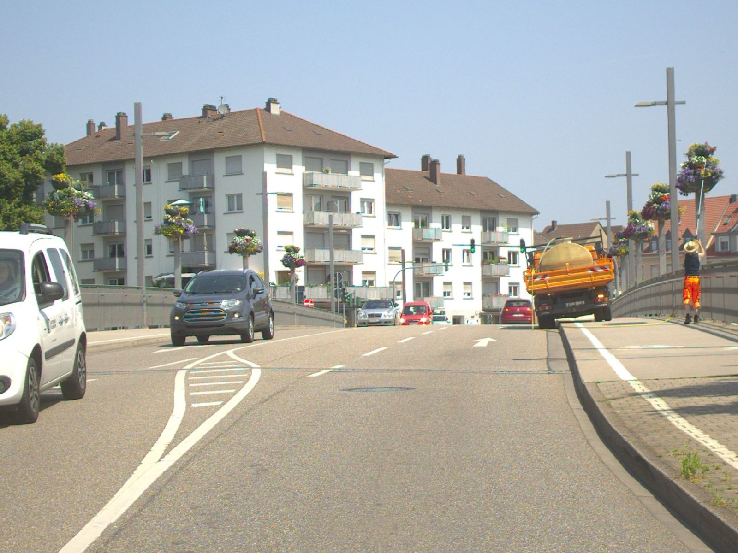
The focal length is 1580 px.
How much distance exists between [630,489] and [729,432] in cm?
190

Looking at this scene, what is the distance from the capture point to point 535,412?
14.7 metres

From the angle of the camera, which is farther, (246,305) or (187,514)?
(246,305)

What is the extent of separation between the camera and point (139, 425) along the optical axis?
44.5 feet

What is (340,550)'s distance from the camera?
7961 mm

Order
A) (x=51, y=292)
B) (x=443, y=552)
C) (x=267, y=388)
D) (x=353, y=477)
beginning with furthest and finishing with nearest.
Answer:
(x=267, y=388), (x=51, y=292), (x=353, y=477), (x=443, y=552)

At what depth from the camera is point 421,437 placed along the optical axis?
42.1 ft

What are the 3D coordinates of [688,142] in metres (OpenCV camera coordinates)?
(8.96, -3.73, 44.23)

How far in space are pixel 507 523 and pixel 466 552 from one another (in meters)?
0.99

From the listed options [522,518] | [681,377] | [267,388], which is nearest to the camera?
[522,518]

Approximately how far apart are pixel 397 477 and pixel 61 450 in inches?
116

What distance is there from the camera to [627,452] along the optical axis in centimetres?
1191

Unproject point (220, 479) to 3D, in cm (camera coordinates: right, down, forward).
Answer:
(-97, 132, 1034)

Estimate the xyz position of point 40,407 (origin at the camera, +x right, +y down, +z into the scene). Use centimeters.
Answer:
(-301, 119, 1450)

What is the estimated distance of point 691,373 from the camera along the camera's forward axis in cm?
1713

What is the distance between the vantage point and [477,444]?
40.5 ft

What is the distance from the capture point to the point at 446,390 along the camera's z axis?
1724cm

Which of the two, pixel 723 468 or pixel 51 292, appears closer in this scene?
pixel 723 468

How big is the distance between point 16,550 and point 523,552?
2.54m

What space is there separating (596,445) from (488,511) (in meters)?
3.51

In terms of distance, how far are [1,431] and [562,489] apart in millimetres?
5695

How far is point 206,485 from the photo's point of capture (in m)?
10.1

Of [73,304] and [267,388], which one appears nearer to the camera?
[73,304]
